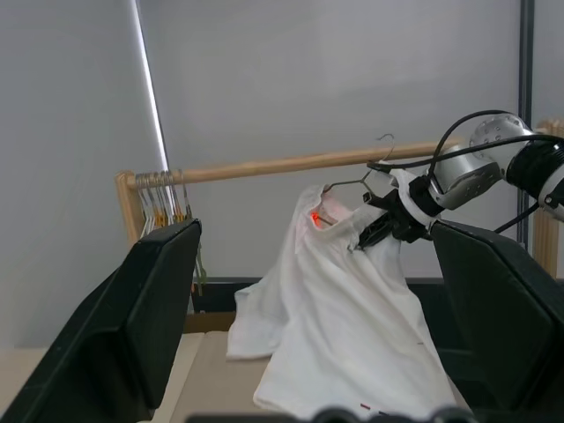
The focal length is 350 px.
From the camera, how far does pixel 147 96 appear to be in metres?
1.290

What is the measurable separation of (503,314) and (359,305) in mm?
451

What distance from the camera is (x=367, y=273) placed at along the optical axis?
0.514 meters

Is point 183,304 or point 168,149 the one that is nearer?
point 183,304

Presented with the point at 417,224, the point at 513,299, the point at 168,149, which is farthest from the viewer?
the point at 168,149

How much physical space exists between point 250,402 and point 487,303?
1.584 ft

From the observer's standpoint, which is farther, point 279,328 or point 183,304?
point 279,328

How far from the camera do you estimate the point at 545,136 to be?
1.140 ft

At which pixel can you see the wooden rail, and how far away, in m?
(291,165), 0.611 m

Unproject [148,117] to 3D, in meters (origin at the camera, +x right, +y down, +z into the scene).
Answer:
(-0.484, -0.351, 1.294)

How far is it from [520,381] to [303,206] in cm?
55.6

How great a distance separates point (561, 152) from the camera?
332 millimetres

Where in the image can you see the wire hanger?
(355,181)

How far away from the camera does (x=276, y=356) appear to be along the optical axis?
1.714ft

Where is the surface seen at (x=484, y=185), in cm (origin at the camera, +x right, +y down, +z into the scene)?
(23.5, -3.1, 39.8)

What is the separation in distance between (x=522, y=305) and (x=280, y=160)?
56.8 centimetres

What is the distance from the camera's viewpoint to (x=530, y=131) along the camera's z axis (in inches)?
14.35

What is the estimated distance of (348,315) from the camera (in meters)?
0.509

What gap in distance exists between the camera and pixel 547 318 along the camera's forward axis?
0.060 metres
